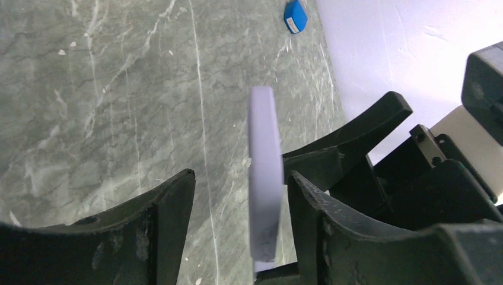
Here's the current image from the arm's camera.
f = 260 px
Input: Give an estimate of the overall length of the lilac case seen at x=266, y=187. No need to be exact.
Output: 11 cm
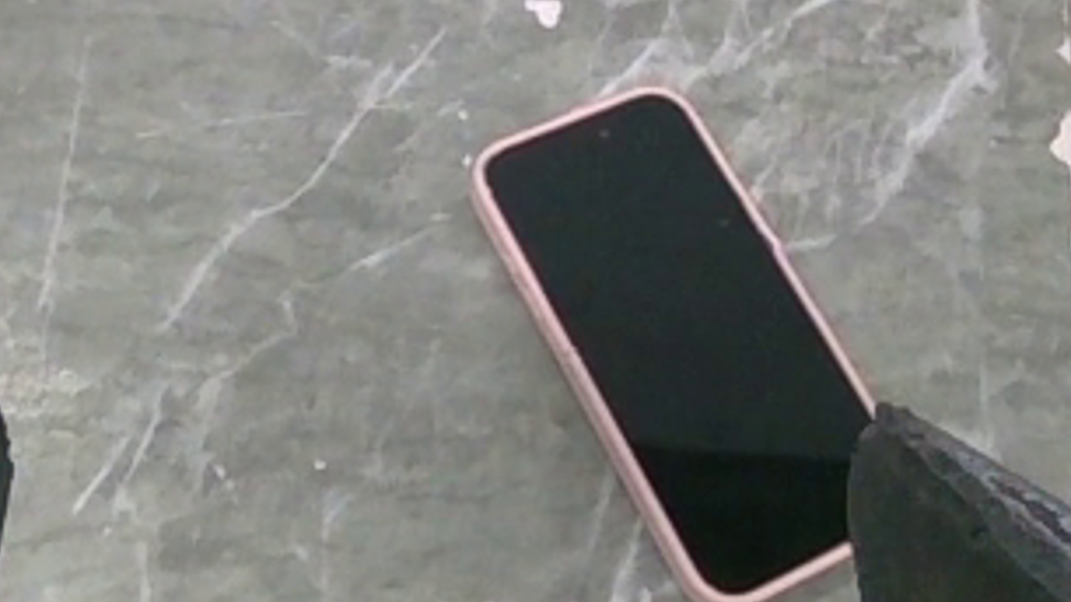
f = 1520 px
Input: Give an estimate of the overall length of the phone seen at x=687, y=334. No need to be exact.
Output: 15 cm
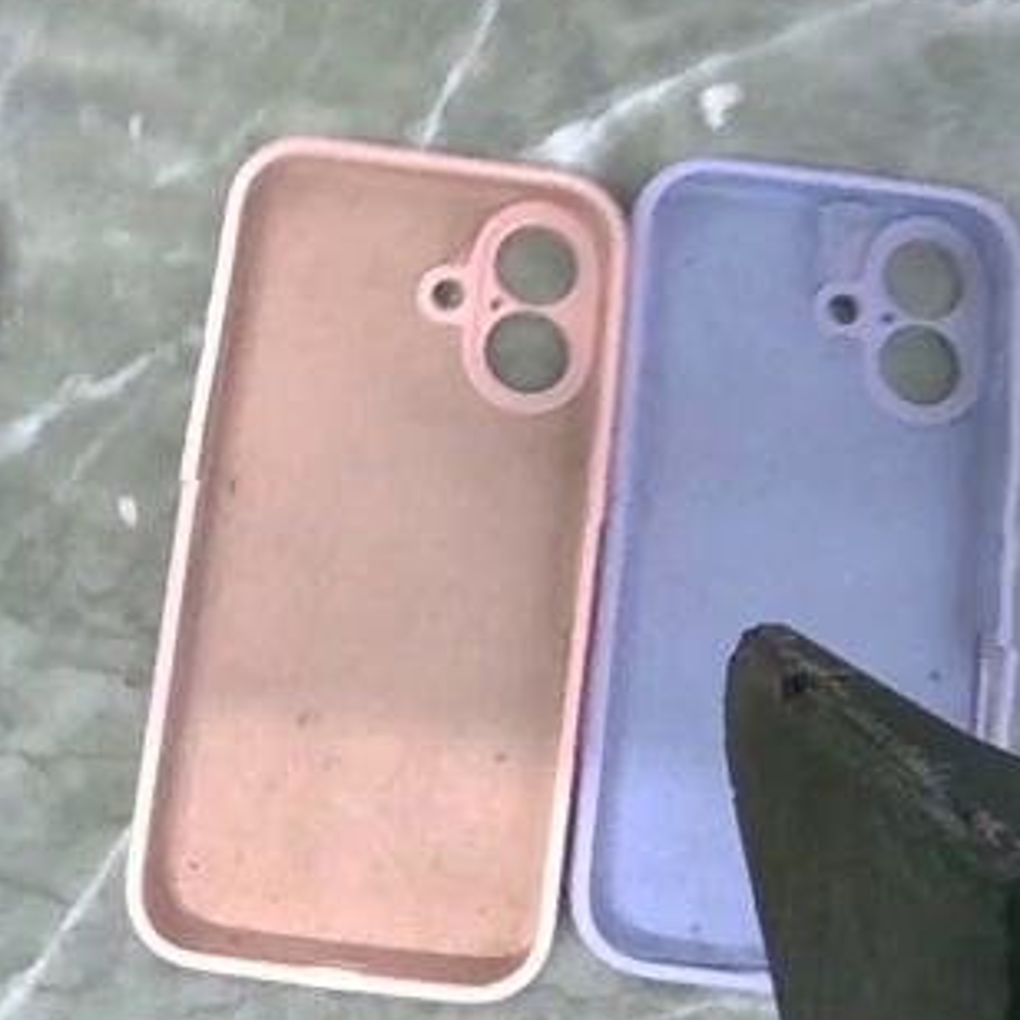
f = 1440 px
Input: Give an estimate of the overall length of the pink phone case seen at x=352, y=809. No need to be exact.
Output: 15 cm
